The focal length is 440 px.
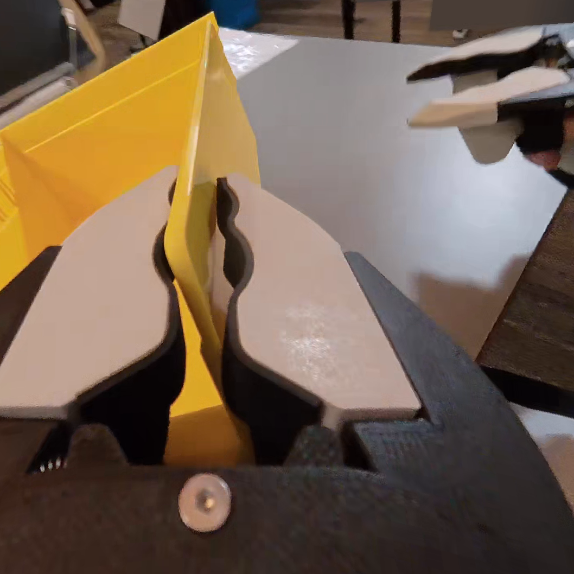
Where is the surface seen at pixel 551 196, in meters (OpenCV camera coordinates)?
(0.234, -0.089, 0.435)

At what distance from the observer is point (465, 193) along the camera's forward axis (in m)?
0.452

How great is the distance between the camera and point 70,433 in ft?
0.206

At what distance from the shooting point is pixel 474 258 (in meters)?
0.402

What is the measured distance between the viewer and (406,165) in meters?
0.490

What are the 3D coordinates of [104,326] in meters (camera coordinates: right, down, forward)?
(-0.032, 0.007, 0.074)

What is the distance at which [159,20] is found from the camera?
2.413 meters

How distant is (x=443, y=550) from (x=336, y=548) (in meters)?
0.011

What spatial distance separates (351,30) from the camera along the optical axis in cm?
127.8

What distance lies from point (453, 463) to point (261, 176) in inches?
18.65

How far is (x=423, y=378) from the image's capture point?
0.250 ft

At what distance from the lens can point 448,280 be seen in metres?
0.391

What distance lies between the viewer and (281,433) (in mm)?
79

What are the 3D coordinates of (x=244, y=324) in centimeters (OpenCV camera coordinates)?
(-0.8, 0.6, 7.9)
